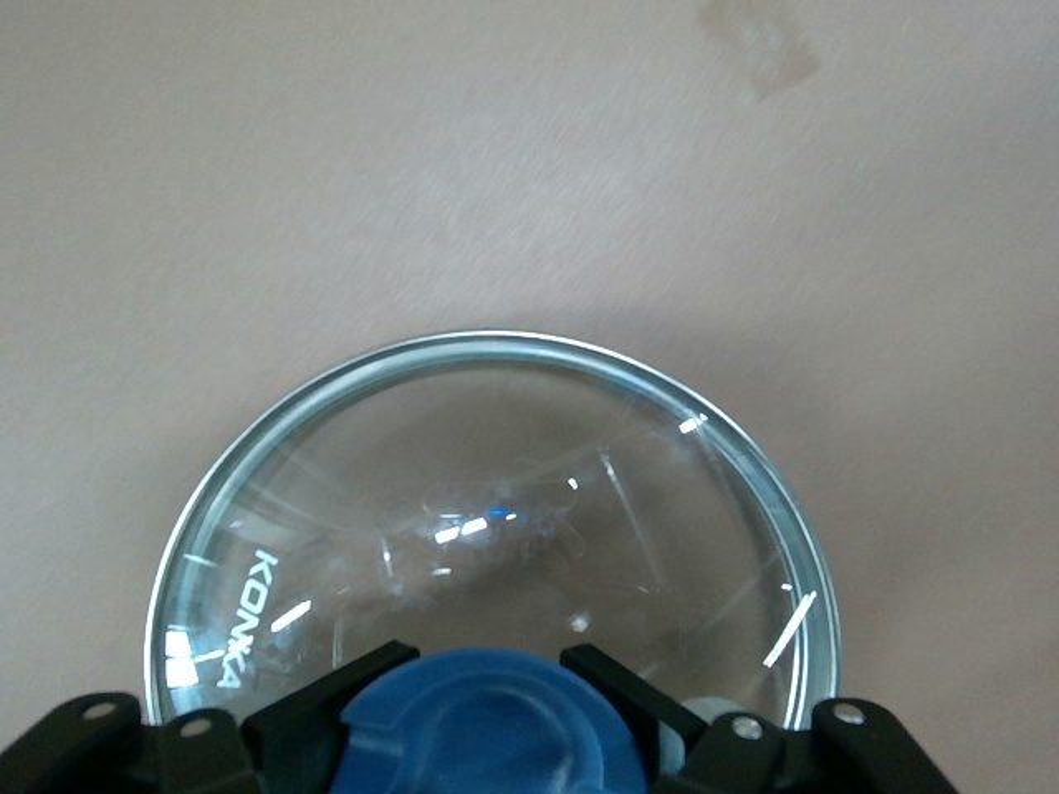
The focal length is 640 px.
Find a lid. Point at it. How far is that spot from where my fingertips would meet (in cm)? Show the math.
Where the fingertips would meet: pixel (494, 646), depth ≈ 16.4 cm
Lid: pixel (502, 488), depth ≈ 16.4 cm
Forward = object depth - fingertip depth = 16.4 - 16.4 = 0.0 cm
Right of the fingertips ≈ 0.2 cm
Down from the fingertips ≈ -4.1 cm
Distance = sqrt(forward^2 + right^2 + down^2) = sqrt(0.0^2 + 0.2^2 + (-4.1)^2) = 4.1 cm
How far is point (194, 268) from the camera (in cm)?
16.1
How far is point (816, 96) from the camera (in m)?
0.165
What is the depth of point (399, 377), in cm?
16.1
